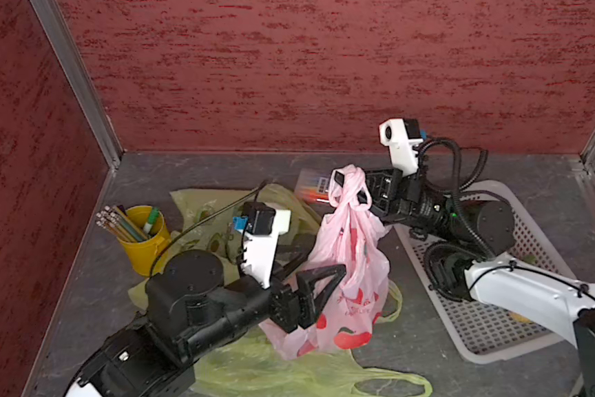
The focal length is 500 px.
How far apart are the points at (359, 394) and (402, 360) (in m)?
0.102
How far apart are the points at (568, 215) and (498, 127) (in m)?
0.258
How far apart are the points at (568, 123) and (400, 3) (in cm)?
53.9
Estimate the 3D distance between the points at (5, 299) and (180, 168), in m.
0.469
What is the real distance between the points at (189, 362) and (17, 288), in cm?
57.6
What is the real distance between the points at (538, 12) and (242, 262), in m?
0.787
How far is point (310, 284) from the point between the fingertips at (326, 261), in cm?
8.9
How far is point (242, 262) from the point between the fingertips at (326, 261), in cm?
13.0
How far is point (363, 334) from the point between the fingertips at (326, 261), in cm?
14.6
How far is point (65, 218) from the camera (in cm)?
105.5
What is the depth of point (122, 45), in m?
1.039
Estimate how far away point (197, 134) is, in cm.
122.9
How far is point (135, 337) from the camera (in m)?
0.505
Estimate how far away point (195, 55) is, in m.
1.044
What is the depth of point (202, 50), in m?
1.037
